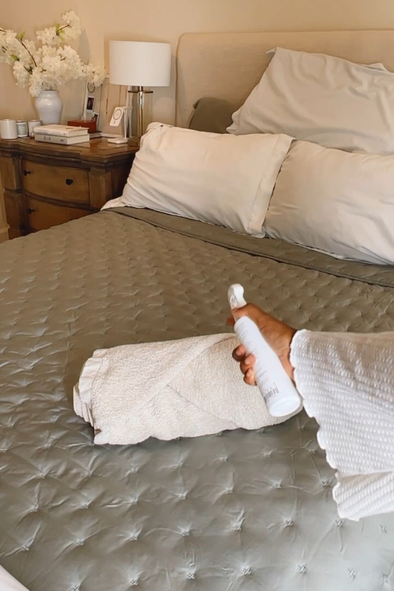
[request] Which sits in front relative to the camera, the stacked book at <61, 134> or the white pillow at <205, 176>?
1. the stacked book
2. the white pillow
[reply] 2
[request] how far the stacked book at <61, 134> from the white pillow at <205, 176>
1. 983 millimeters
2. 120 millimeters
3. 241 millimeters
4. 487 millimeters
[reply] 1
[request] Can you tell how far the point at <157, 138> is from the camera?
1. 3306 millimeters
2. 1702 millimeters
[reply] 1
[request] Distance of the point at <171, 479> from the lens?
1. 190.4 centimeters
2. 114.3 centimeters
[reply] 1
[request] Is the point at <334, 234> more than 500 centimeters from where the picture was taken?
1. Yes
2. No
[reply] 2
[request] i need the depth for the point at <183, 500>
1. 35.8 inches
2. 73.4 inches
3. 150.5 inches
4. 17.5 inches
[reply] 2
